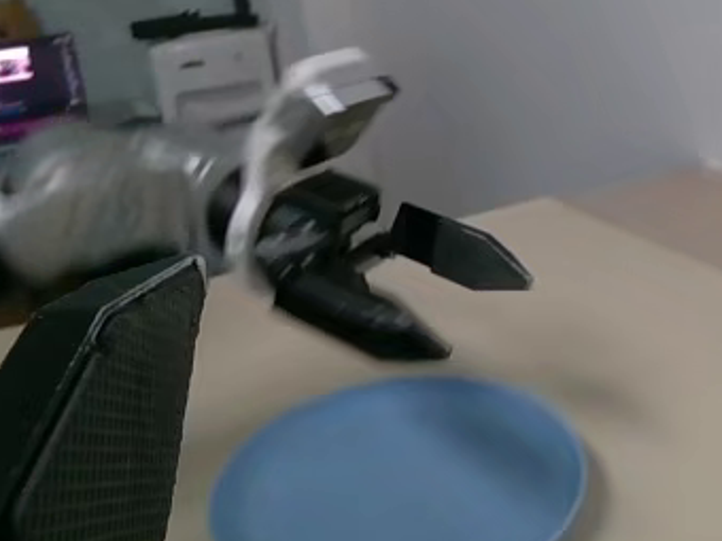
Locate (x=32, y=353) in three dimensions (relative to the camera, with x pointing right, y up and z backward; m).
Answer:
(-0.028, -0.007, -0.073)

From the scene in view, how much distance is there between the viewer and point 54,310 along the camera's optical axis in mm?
78

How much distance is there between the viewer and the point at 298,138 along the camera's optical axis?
15.28 inches

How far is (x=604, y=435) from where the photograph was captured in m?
0.475

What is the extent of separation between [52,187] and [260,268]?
0.107 meters

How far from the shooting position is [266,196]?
396mm

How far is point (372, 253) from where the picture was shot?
1.391ft

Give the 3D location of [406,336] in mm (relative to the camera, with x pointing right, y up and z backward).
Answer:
(21, -29, -369)

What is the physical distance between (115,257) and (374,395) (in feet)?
0.579

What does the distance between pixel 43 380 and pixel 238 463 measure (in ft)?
1.306

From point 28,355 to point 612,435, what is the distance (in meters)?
0.445

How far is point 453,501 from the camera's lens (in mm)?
427

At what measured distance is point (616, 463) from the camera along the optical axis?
447mm

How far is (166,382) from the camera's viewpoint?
89 millimetres

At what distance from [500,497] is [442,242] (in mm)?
131

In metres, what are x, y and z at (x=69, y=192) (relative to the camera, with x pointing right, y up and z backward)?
(-0.138, 0.038, -0.406)

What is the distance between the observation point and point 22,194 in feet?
1.339

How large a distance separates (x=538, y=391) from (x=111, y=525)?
48.3 centimetres
